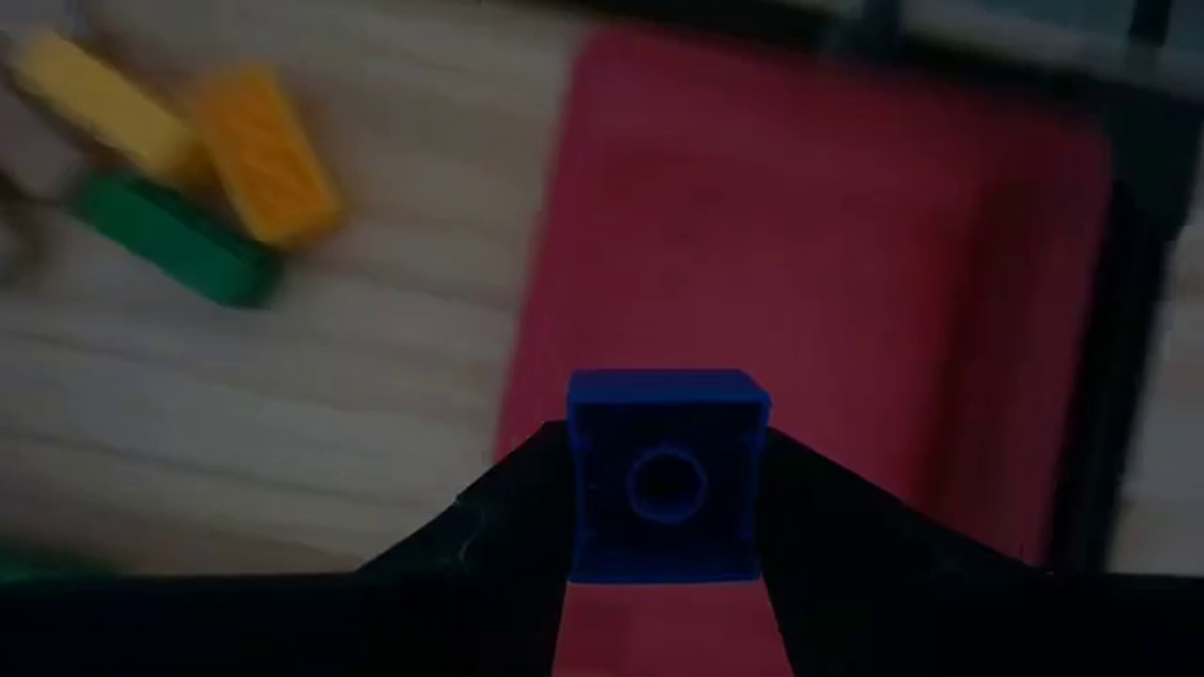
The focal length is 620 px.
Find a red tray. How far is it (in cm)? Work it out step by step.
Position in the image: (828, 266)
Endpoints: (545, 231), (1078, 339)
Span in the image = √((1078 - 545)² + (339 - 231)²) = 544 px
True span ≈ 22.3 cm
Depth = focal length × true span / span in the image = 620 × 22.3 / 544 = 25.4 cm
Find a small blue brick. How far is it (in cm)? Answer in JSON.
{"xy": [663, 472], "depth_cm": 9.9}
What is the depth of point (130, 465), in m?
0.256
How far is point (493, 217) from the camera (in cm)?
26.3
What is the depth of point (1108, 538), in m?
0.264
